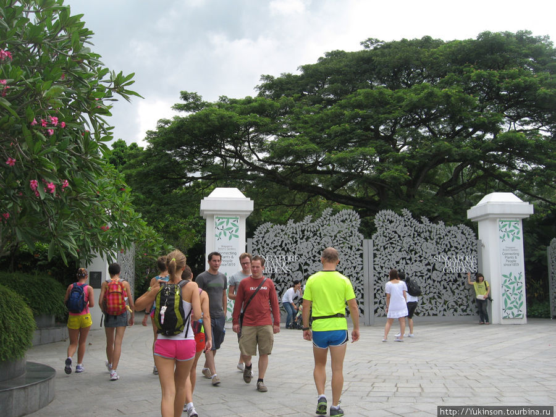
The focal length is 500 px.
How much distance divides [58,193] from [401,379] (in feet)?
15.4

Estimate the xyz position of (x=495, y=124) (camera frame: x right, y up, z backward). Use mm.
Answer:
(7362, 2840, -16812)

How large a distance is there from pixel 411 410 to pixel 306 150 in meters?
12.4

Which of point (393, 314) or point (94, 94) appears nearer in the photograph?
point (94, 94)

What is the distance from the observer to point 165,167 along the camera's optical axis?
18.6 meters

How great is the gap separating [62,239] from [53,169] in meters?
0.86

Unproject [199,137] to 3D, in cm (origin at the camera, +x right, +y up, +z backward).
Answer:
(-284, 258, -1805)

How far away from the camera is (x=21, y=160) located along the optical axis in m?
5.03

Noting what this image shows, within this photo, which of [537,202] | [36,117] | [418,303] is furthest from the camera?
[537,202]

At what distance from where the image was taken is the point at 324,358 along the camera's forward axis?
487 cm

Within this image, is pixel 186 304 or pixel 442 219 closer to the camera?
pixel 186 304

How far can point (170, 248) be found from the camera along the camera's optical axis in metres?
15.9

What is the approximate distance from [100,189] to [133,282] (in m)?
6.08

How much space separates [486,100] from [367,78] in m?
4.66

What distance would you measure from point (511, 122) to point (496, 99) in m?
1.09

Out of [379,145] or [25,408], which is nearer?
[25,408]

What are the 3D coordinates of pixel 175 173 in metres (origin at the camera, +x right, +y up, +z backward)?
(-3.95, 1.35, -19.11)

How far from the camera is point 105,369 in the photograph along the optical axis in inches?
283

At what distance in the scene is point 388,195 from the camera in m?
19.0

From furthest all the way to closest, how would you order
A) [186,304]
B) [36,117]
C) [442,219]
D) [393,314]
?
[442,219] → [393,314] → [36,117] → [186,304]

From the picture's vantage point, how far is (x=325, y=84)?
2125 centimetres

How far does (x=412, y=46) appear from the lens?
19875 mm

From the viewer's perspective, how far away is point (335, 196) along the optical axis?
66.0ft
